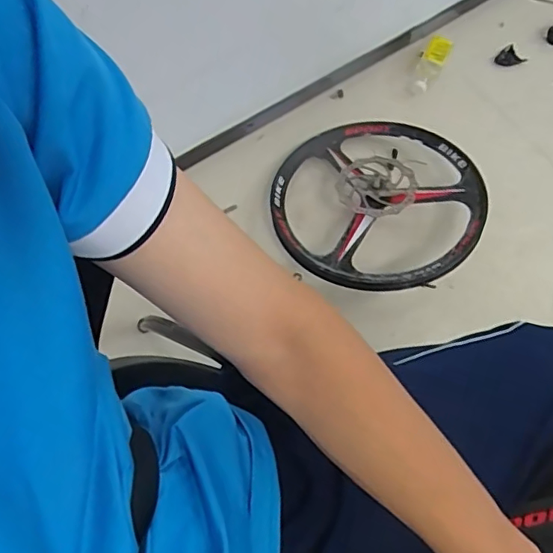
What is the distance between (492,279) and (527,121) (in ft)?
1.345

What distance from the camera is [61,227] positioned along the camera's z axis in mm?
238

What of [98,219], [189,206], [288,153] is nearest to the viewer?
[98,219]

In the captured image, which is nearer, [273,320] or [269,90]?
[273,320]

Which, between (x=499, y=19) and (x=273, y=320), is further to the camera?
(x=499, y=19)

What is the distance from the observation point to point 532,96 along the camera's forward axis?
1291 millimetres

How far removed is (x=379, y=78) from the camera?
1.275 metres

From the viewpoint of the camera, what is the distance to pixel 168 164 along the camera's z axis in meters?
0.298

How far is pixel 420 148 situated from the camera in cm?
117.6

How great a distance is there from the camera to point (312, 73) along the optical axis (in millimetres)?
1229

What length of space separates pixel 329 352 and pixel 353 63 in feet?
3.535

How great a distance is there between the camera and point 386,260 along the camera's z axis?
1.184 m

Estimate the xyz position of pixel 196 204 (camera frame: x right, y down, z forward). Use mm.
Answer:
(-43, -39, 293)

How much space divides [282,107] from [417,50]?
1.188 ft

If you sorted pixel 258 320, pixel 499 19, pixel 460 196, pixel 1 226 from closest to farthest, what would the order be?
pixel 1 226 < pixel 258 320 < pixel 460 196 < pixel 499 19

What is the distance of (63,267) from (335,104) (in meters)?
1.121

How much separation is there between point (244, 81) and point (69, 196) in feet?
3.391

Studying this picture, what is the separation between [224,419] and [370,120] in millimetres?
907

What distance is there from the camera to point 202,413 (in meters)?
0.432

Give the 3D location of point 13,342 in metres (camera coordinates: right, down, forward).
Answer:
(-0.117, 0.029, 0.243)

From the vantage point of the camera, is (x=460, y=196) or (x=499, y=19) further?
(x=499, y=19)

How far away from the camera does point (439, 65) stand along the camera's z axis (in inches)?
49.60

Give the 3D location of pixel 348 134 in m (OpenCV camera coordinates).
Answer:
(0.156, -0.306, 1.183)
